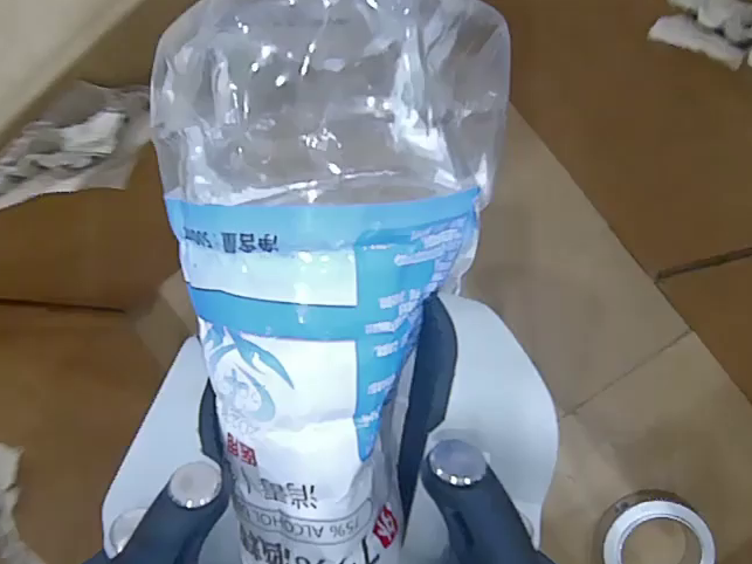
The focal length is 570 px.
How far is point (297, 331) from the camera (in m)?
0.089
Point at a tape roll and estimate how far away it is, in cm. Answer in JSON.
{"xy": [659, 506], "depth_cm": 26.4}
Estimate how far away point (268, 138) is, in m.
0.085
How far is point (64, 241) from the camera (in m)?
0.217
